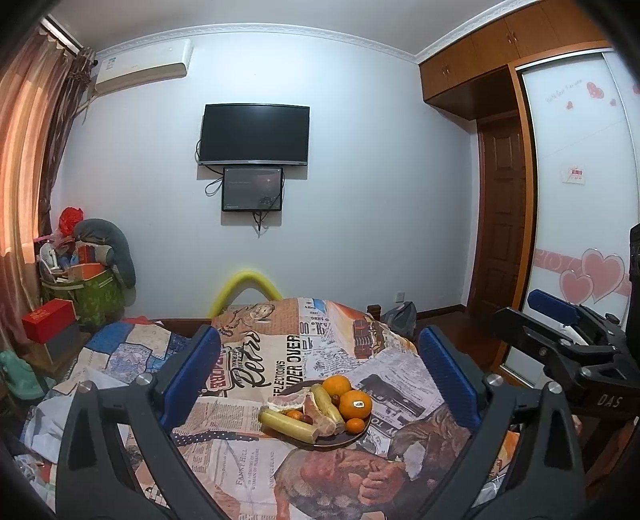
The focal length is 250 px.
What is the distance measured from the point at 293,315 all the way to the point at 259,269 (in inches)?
35.05

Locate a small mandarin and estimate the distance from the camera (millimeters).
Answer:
[355,425], 359 millimeters

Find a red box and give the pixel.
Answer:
[48, 324]

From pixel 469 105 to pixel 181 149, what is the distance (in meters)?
2.35

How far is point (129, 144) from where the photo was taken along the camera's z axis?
1.23 metres

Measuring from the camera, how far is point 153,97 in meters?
1.20

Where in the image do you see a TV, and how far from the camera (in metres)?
(254, 134), 1.417 metres

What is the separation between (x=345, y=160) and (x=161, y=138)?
1342 mm

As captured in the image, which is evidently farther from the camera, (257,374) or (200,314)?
(200,314)

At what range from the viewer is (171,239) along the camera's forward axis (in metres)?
1.45

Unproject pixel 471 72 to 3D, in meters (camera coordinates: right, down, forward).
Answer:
(1.083, -1.339, 1.133)

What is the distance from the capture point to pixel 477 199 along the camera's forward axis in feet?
6.71

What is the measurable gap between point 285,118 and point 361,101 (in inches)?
25.70

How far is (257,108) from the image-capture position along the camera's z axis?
54.48 inches

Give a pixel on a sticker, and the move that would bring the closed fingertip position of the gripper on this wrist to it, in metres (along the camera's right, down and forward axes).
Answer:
(355, 405), offset (0.063, 0.235, 0.260)

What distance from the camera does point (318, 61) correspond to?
4.820 feet

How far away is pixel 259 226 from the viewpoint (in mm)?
1617

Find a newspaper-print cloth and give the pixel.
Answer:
(280,472)

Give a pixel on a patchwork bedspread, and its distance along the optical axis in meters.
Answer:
(128, 348), 0.735 meters

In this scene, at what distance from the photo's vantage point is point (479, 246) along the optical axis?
6.790ft

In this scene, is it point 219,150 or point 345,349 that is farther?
point 219,150

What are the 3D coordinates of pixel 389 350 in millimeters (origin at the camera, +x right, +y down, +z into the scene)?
(205, 278, 684)

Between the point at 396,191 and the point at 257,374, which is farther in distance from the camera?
the point at 396,191
